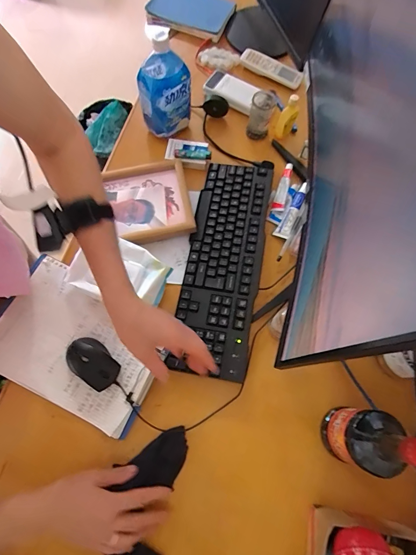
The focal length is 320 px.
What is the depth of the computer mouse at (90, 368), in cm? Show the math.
Endpoints: (70, 344), (117, 383)
Actual size ~ 10.4 cm
Apparent size = sqrt((117 - 70)**2 + (383 - 344)**2) = 61 px
Depth = focal length * actual size / apparent size = 320 * 10.4 / 61 = 54.6 cm
